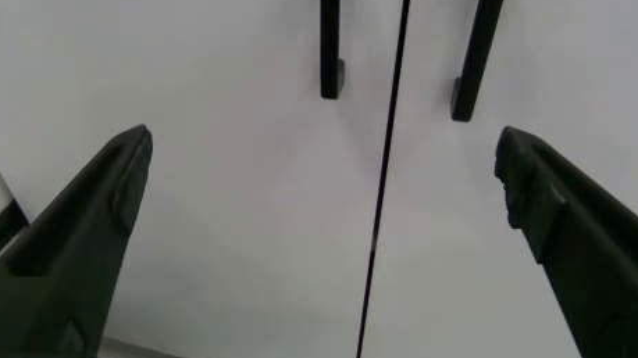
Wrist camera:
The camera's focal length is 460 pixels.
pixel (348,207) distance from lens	372 millimeters.
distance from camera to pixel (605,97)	267 millimeters.
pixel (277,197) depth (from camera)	383 millimeters.
